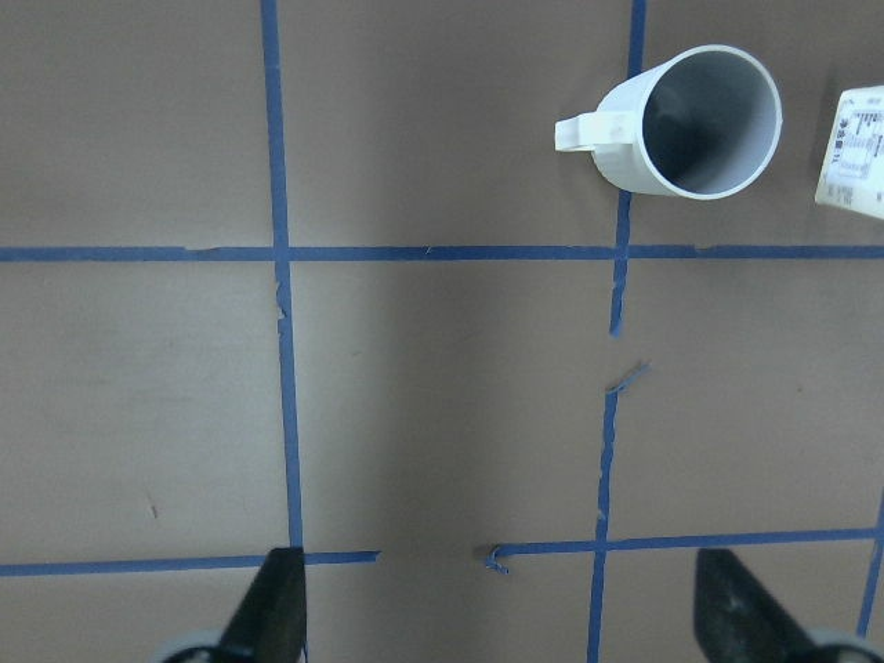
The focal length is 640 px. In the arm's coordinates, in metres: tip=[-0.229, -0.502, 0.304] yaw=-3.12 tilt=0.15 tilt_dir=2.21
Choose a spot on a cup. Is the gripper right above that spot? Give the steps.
Cup: pixel (688, 130)
Spot straight below the gripper: (425, 317)
Gap right in the picture ≈ 0.184 m
Gap up in the picture ≈ 0.128 m
Picture right, in the arm's axes = (cos(yaw), sin(yaw)) = (cos(-3.12), sin(-3.12)) = (-1.000, -0.022)
Picture up, in the arm's axes = (-sin(yaw), cos(yaw)) = (0.022, -1.000)
Move = gap right × picture right + gap up × picture up = 0.184 × (-1.000, -0.022) + 0.128 × (0.022, -1.000) = (-0.181, -0.132) m
New position = tip + move = (-0.229, -0.502) + (-0.181, -0.132) = (-0.410, -0.634) m
Distance to move = √((-0.181)² + (-0.132)²) = 0.224 m
Lined up (within 0.02 m)? 0.224 ≥ 0.02, so no
